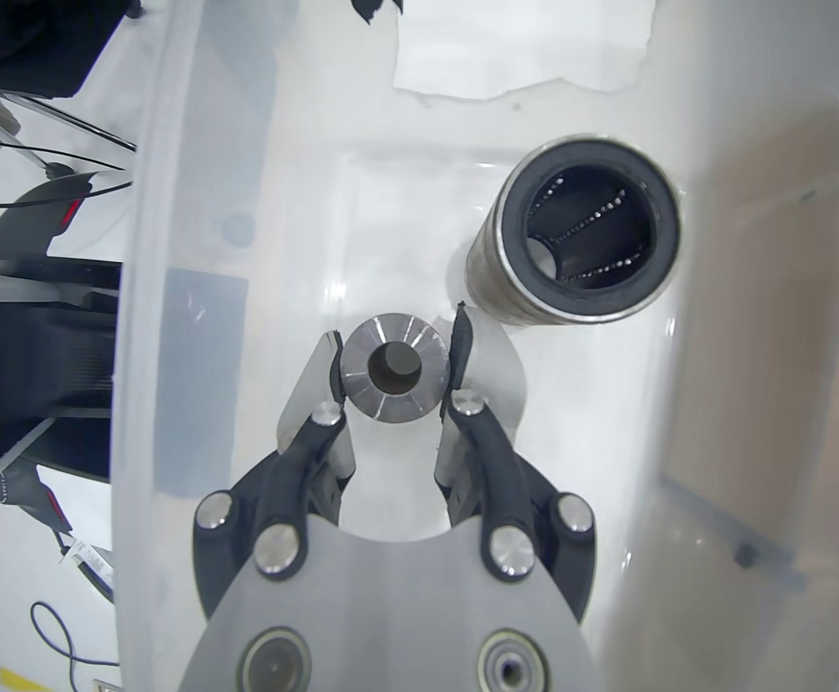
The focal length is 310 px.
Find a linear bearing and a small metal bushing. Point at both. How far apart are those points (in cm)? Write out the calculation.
Linear bearing: pixel (577, 236), depth ≈ 11.9 cm
Small metal bushing: pixel (366, 392), depth ≈ 10.5 cm
Difference across the image ≈ 9.8 cm
Depth difference = 11.9 − 10.5 = 1.4 cm
Straight-line distance = √(difference across the image² + depth difference²) = √(9.8² + 1.4²) = 9.9 cm
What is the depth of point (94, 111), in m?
0.744
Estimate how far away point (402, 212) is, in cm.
15.5
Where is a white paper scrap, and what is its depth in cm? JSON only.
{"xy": [518, 46], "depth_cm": 14.9}
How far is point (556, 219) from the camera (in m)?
0.118
